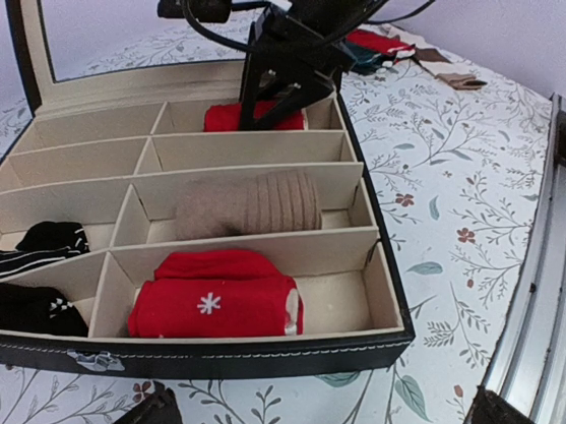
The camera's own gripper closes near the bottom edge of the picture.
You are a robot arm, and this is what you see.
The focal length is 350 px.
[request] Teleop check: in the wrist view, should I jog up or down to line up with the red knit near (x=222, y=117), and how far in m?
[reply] Up: 0.063 m.
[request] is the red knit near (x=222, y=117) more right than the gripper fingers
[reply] No.
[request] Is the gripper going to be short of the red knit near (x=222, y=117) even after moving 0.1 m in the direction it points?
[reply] Yes.
